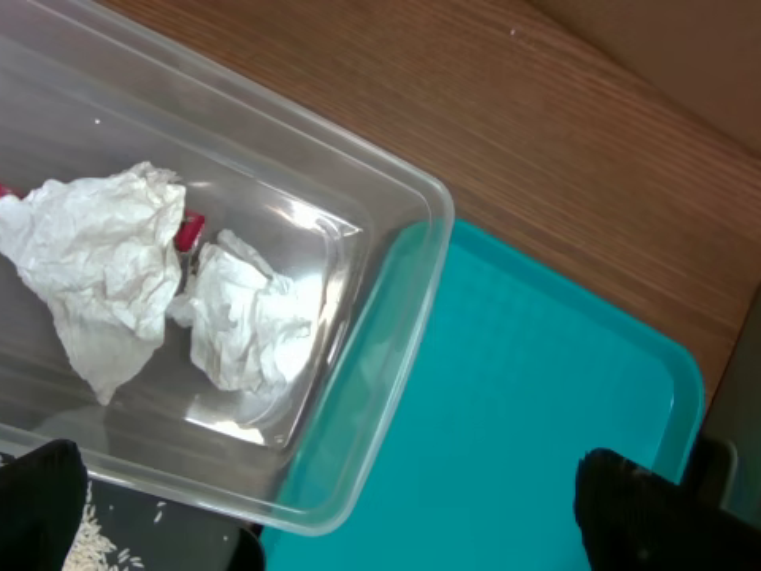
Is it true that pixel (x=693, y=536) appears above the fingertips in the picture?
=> No.
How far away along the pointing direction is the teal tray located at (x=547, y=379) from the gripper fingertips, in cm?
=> 25.7 centimetres.
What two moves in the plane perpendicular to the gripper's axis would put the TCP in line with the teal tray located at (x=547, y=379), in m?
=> 0.168 metres right, 0.169 metres down.
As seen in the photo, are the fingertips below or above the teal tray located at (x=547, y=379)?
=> Below.
